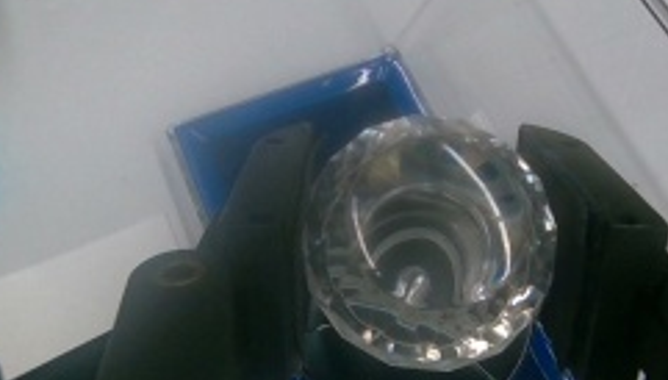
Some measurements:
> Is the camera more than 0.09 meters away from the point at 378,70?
Yep.
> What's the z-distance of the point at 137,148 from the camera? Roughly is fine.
Around 22 centimeters.
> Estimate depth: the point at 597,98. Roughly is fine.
Around 24 centimeters.
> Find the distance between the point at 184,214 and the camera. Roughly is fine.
Around 21 centimeters.
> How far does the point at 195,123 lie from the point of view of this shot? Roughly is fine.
Around 20 centimeters.
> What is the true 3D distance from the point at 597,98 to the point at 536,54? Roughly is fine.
Around 3 centimeters.
